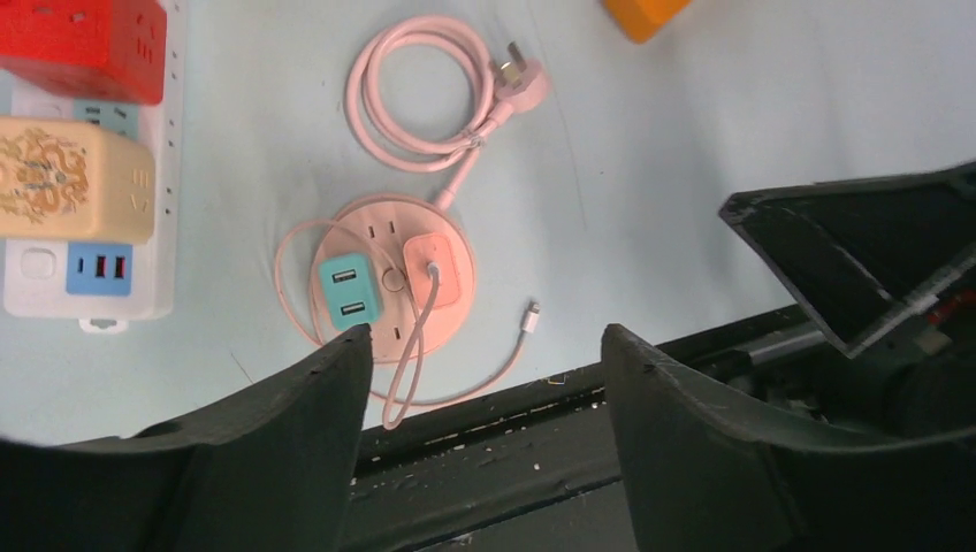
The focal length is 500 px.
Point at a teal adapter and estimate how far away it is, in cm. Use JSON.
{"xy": [347, 278], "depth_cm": 26.7}
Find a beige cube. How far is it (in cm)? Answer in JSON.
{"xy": [76, 171], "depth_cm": 23.2}
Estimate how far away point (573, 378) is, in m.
0.365
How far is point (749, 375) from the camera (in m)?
0.377
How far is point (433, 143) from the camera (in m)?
0.330
